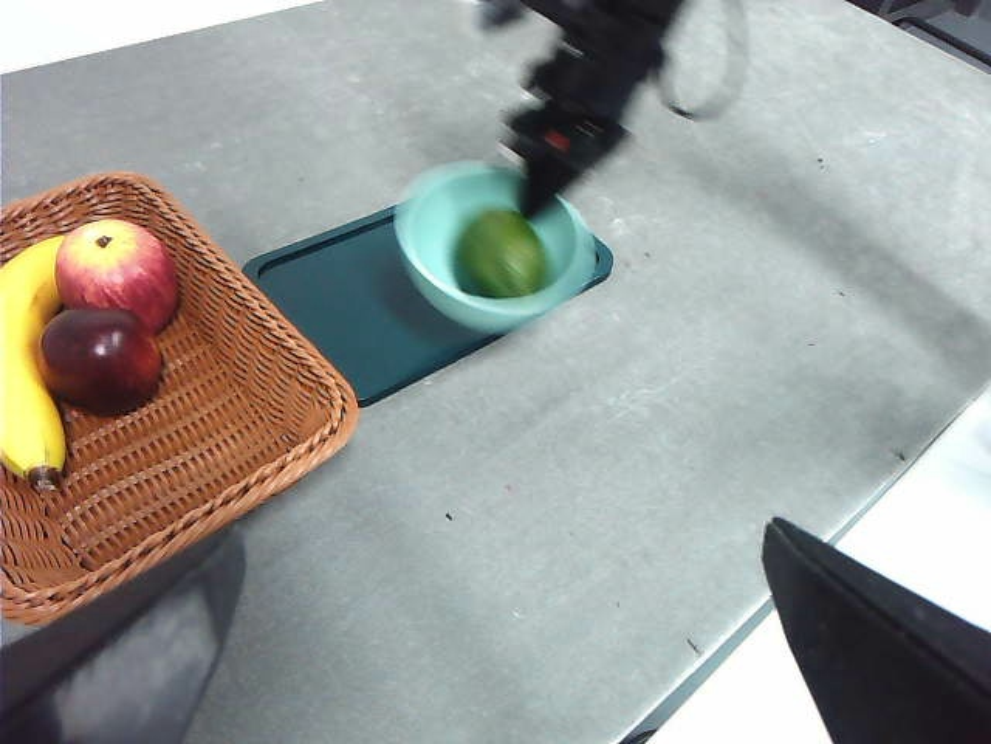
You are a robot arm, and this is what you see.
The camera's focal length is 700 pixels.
Estimate the avocado's real width, not how big it looks in the image. Answer: The avocado measures 6.5 centimetres across.
Which of the yellow banana and the avocado is at the greater distance from the camera? Answer: Between the yellow banana and the avocado, the more distant from the lens is the avocado.
Depth comparison between the tray and the basket: which is farther? Answer: Between the tray and the basket, the object deeper in the scene is the tray.
How far do you reckon the yellow banana at [24, 389] is from the tray at [364, 310]? Answer: A straight line from the yellow banana to the tray would be 21.6 centimetres long.
